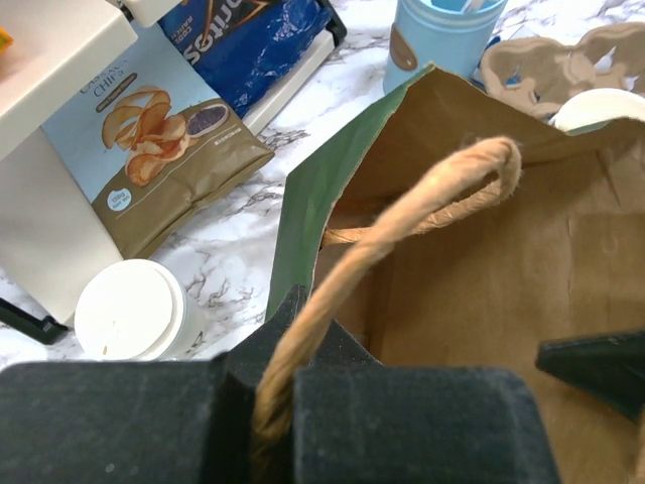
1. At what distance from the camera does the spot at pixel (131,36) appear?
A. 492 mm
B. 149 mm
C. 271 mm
C. 271 mm
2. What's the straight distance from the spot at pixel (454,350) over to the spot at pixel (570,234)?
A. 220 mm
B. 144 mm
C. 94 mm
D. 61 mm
C. 94 mm
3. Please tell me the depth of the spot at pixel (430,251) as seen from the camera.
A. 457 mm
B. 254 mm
B. 254 mm
